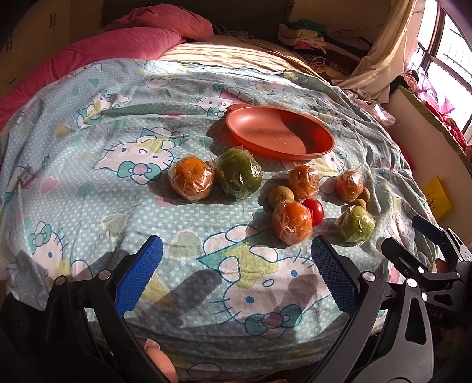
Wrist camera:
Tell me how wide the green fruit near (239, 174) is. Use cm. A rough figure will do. 4cm
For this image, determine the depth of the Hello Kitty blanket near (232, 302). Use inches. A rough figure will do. 5in
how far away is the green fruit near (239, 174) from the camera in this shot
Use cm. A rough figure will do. 16cm
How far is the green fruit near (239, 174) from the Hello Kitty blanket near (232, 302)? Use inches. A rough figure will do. 4in
